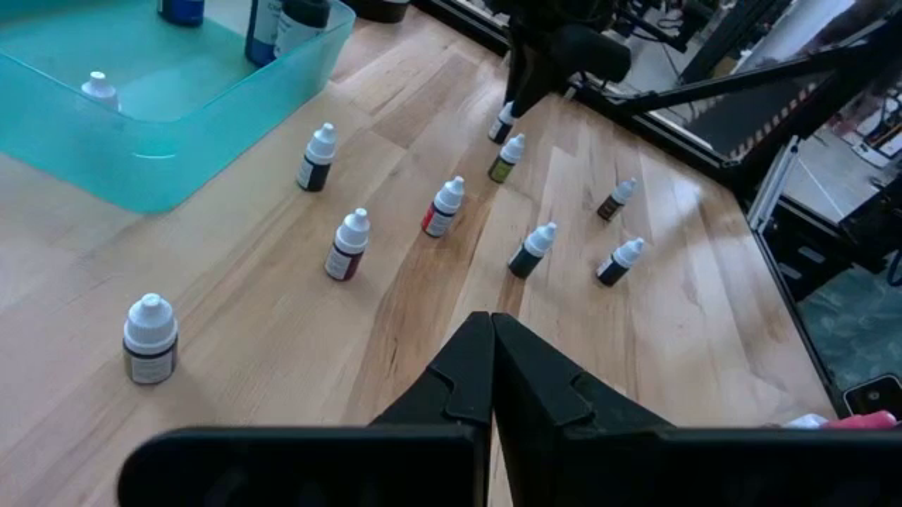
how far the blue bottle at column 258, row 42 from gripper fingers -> approx. 36cm
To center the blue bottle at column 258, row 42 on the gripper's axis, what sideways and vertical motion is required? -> left 17cm, up 9cm
